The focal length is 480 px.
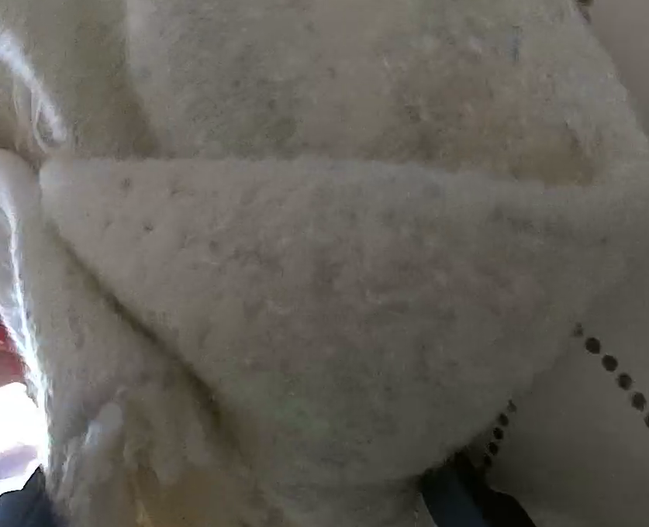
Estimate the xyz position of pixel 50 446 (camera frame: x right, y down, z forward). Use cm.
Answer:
(-5.5, 3.7, 8.1)

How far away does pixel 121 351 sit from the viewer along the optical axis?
87 millimetres

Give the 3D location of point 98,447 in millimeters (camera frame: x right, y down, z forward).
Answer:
(-43, 35, 79)

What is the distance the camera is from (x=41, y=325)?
0.280 ft

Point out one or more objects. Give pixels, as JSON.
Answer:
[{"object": "coat", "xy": [298, 215]}]

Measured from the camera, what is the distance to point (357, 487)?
0.10 metres

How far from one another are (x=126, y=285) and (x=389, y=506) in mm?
76

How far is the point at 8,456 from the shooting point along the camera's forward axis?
1.46 metres

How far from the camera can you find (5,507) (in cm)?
7.1

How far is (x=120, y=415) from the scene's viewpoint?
0.08m

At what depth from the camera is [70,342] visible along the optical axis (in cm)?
8.5

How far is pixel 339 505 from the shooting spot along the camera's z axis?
9.6 centimetres

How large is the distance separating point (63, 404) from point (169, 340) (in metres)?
0.03

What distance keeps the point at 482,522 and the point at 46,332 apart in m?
0.10

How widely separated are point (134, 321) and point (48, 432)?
0.099 ft
